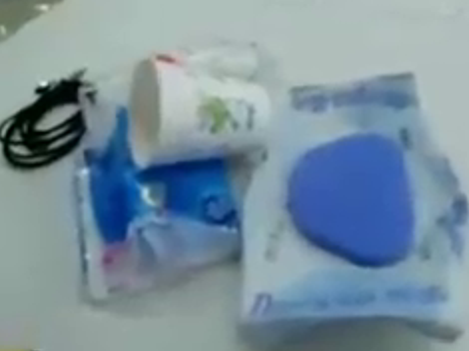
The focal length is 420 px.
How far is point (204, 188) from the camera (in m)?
0.26
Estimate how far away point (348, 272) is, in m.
0.21
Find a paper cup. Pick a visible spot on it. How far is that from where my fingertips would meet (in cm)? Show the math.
Where the fingertips would meet: pixel (318, 346), depth ~ 12.8 cm
Paper cup: pixel (188, 116), depth ~ 24.3 cm
Ahead = object depth - fingertip depth = 24.3 - 12.8 = 11.5 cm
Right of the fingertips ~ -6.7 cm
Down from the fingertips ~ -8.9 cm
Straight-line distance = sqrt(ahead**2 + right**2 + down**2) = sqrt(11.5**2 + (-6.7)**2 + (-8.9)**2) = 16.0 cm
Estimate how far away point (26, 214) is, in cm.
28.5
